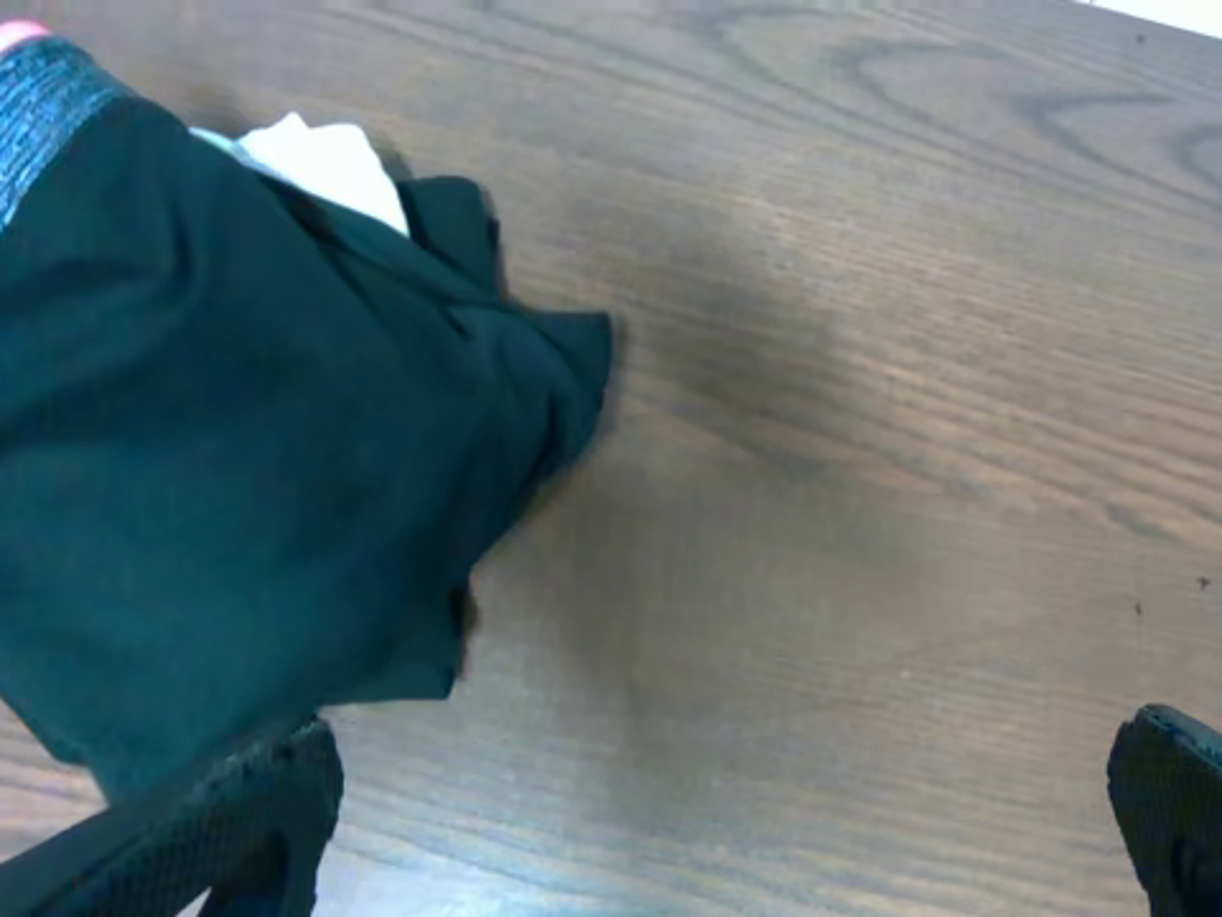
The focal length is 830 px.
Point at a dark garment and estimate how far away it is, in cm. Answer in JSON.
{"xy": [250, 416], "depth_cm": 24.6}
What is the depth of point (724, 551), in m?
0.350
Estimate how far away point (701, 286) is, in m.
0.395
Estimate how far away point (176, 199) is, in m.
0.262
